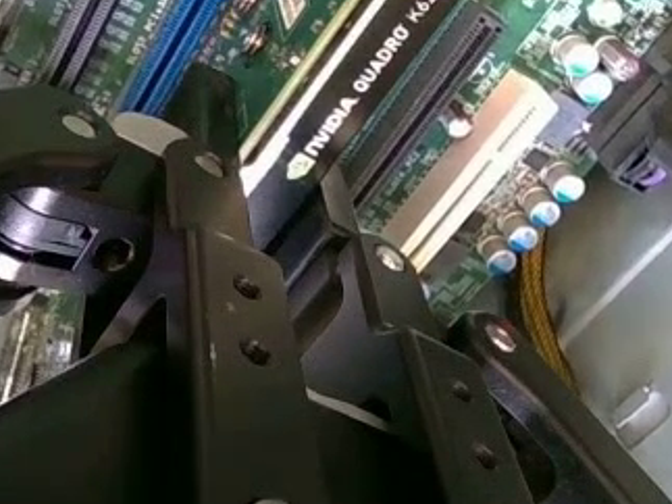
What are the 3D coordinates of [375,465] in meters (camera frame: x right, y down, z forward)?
(0.004, 0.022, 0.091)

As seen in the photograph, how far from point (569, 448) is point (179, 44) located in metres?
0.123

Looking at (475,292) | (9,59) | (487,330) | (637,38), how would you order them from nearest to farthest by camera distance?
(487,330)
(9,59)
(637,38)
(475,292)

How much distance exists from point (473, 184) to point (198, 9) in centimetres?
8.1

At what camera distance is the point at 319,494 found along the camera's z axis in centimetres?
7.2

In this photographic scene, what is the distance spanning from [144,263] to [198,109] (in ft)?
0.115

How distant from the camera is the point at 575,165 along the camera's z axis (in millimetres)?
227

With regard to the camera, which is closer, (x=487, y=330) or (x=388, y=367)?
(x=388, y=367)

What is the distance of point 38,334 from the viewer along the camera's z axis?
0.693 ft

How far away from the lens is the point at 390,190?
223 millimetres

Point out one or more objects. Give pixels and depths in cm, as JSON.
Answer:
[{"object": "gpu", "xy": [381, 23], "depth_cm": 12.5}]

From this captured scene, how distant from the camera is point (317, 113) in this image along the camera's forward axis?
0.421 ft

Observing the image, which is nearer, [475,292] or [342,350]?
[342,350]

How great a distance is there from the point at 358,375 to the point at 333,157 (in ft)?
0.129

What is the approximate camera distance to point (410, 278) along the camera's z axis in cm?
13.3

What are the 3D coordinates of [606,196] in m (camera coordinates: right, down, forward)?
(0.071, -0.015, 0.231)

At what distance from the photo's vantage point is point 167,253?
9.7cm

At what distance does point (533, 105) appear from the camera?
0.200 meters
